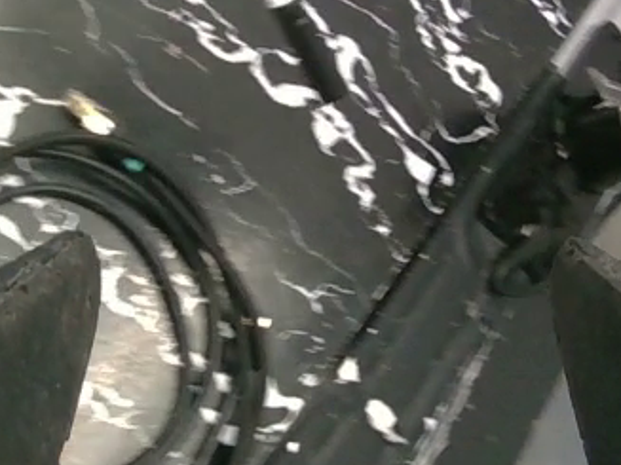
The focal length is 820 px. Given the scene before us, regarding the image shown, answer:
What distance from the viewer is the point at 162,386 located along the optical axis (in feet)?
1.207

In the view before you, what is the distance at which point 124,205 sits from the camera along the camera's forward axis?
0.371m

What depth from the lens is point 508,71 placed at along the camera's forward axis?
0.511m

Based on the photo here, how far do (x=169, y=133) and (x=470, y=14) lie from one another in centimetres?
22.1

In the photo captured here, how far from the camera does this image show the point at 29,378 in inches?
4.67

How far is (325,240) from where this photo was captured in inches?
16.65

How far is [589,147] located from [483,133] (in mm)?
65

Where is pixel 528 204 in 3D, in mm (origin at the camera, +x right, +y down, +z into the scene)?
(131, -17, 490)

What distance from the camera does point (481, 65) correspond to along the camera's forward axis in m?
0.499

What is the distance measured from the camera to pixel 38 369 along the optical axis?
4.80 inches

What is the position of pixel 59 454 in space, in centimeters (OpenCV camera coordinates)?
(-3.9, 3.5, 13.4)

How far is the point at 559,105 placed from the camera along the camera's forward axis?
1.683 ft

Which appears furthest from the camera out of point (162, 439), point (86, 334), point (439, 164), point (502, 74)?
point (502, 74)

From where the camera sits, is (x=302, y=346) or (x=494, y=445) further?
(x=494, y=445)

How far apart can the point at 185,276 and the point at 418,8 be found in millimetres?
220

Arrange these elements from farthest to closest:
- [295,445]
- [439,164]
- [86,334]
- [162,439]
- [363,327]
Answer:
[439,164]
[363,327]
[295,445]
[162,439]
[86,334]

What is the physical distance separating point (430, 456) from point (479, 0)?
0.275 metres

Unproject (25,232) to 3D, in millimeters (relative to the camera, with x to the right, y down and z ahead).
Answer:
(-119, 0, 349)

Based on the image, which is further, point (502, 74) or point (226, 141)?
point (502, 74)

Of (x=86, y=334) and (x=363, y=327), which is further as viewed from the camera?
(x=363, y=327)

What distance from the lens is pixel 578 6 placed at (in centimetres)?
55.7

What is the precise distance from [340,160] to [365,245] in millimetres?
47

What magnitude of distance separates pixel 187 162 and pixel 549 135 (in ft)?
0.783
